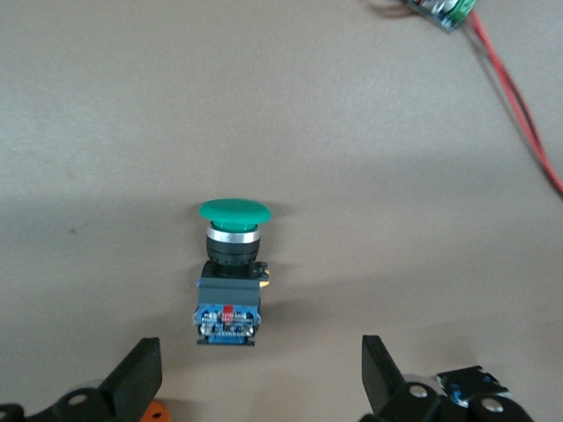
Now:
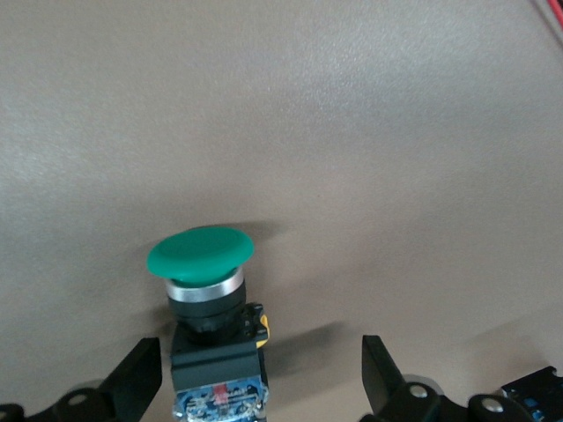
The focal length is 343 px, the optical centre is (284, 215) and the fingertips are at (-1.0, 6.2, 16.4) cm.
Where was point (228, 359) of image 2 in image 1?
[238, 288]
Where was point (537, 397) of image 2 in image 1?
[462, 383]
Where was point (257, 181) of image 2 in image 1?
[281, 175]
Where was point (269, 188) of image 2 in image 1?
[289, 181]
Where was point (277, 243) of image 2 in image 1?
[287, 223]
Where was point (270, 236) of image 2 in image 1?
[282, 215]
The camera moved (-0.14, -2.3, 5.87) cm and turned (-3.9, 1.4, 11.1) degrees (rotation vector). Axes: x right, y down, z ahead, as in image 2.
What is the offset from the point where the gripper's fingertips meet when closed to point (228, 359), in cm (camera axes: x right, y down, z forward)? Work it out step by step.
Match in image 1: (238, 288)
Lens distortion: small
With the camera's turn undone = (238, 288) rotated by (3.9, -1.4, -11.1) degrees = (243, 272)
Parallax in y = 272 − 359 = -87 px
Pixels from centre = 272 − 215 = 57 px
Depth = (focal length × move down − pixels from centre × move ahead) ÷ parallax = (343 × (-2.3) − 57 × 5.87) ÷ (-87) = (-788.9 − 334.59) ÷ (-87) = -1123.49 ÷ (-87) = 12.9 cm
Right of the camera = (x − centre x) × depth ÷ focal length = (228 − 284) × 12.9 ÷ 343 = -2.1 cm
Down from the camera = (y − centre y) × depth ÷ focal length = (359 − 215) × 12.9 ÷ 343 = 5.4 cm
Offset = (right, down, depth) − fingertips = (-2.1, 5.4, 12.9) − (-1.0, 6.2, 16.4) = (-1.1, -0.8, -3.5) cm
Would the fingertips close on that exact spot? maybe
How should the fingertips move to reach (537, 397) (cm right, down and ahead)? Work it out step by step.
Match in image 1: (462, 383)
Lens distortion: small
With the camera's turn undone = (462, 383) rotated by (3.9, -1.4, -11.1) degrees = (473, 318)
Parallax in y = 318 − 397 = -79 px
Pixels from centre = 318 − 215 = 103 px
Depth = (focal length × move down − pixels from centre × move ahead) ÷ parallax = (343 × (-2.3) − 103 × 5.87) ÷ (-79) = (-788.9 − 604.61) ÷ (-79) = -1393.51 ÷ (-79) = 17.6 cm
Right of the camera ≈ 13.1 cm
Down from the camera ≈ 9.5 cm
Offset = (right, down, depth) − fingertips = (13.1, 9.5, 17.6) − (-1.0, 6.2, 16.4) = (14.1, 3.3, 1.2) cm
Would the fingertips close on that exact spot? no
